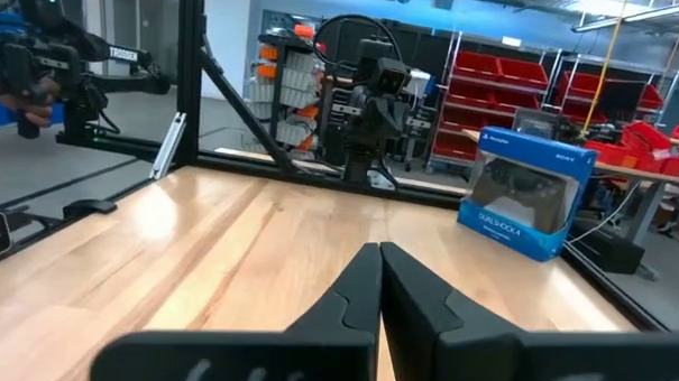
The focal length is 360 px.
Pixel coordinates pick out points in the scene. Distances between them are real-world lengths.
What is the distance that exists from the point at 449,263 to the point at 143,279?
394 millimetres

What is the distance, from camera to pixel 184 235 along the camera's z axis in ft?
1.58

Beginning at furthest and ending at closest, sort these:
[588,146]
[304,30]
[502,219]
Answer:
1. [304,30]
2. [588,146]
3. [502,219]

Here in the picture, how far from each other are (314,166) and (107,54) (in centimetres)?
48.0

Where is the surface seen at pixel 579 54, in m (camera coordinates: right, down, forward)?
(2.905, -1.648, 4.344)

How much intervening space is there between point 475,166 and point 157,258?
0.53 meters

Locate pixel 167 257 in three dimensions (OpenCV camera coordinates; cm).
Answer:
(-20.2, 7.9, 42.6)

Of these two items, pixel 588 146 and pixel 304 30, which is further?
pixel 304 30

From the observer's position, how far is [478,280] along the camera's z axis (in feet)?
1.61

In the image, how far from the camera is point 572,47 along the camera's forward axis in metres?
4.63

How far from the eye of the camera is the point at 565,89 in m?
4.21

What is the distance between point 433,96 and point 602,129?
6.332ft

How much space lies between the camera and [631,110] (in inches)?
134.79

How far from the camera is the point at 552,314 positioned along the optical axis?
43.7 centimetres

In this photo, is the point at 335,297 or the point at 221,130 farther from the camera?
the point at 221,130

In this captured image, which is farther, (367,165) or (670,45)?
(670,45)

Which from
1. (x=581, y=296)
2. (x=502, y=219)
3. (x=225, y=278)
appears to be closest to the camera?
(x=225, y=278)

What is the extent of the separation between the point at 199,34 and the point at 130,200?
1.122 feet

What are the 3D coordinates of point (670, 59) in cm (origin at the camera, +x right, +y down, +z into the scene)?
(408.5, -161.2, 443.1)

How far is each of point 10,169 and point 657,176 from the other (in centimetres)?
422.2

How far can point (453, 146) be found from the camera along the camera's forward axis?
433.0 cm

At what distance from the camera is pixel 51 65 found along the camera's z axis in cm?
66.0

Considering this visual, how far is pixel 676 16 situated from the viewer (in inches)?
173.97
